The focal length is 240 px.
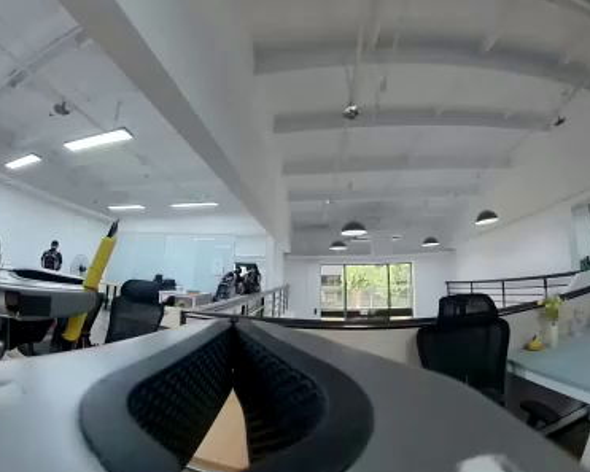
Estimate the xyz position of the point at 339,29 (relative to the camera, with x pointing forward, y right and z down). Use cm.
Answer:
(214.0, 60.5, -223.2)

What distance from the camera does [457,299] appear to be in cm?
120.7

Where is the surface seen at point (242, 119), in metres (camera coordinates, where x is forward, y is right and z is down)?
(2.206, -0.498, -1.172)

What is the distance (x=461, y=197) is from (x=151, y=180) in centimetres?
872.9

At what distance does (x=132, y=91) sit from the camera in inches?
97.97

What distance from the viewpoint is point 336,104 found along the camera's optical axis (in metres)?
3.55

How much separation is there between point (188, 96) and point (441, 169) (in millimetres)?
5745

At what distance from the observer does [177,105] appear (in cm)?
112.7

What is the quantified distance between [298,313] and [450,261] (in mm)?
4966

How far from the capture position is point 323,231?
7684 millimetres

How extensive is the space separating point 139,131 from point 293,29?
3153 mm

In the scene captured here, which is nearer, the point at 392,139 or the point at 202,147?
the point at 202,147

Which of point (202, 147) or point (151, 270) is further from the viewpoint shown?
point (151, 270)

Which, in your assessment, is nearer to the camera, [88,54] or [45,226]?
[88,54]

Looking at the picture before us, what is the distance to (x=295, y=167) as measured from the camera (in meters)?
5.39

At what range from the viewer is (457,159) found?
201.66 inches

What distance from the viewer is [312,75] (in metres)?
2.91
